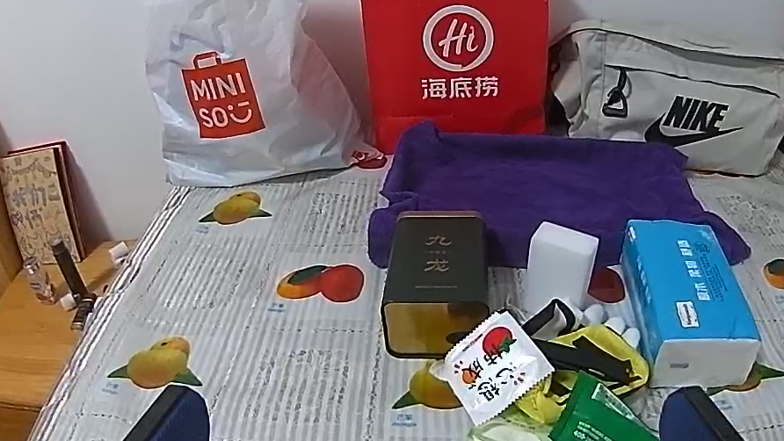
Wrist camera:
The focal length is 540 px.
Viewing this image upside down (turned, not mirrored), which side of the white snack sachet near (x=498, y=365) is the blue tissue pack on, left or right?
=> left
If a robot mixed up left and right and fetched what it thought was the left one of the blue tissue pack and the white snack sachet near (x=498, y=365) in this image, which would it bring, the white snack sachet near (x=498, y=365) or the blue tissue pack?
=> the blue tissue pack
